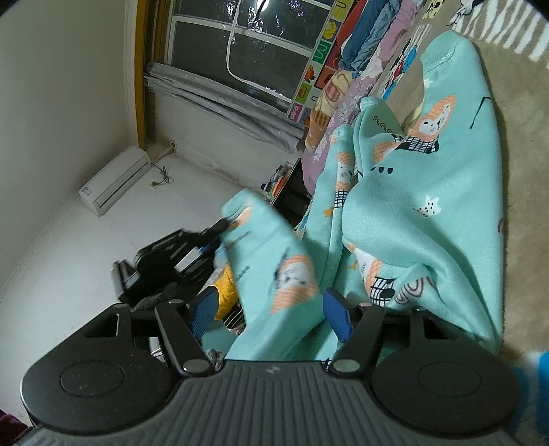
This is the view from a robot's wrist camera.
Q: Guess how far point (266, 163) is from the lens. I need it in m. Round it.
A: The photo places point (266, 163) at a depth of 2.2 meters.
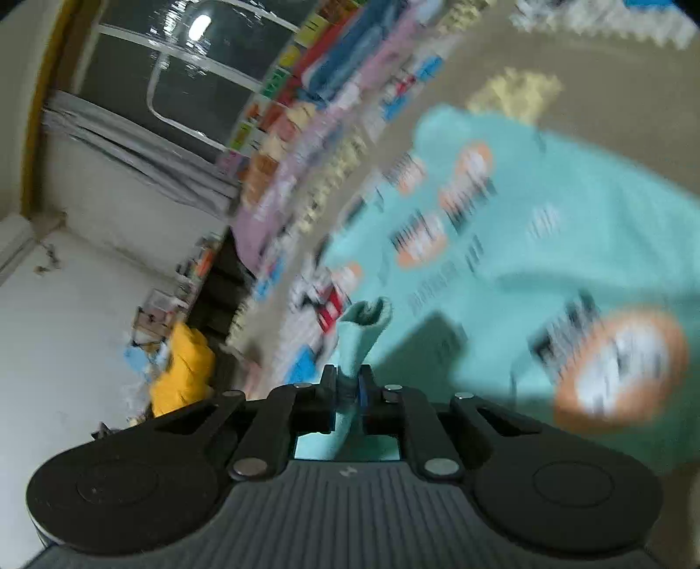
Q: Guess how far point (309, 88) is from the lens. I need it in m. Round it.
A: The photo places point (309, 88) at a depth of 1.1 meters.
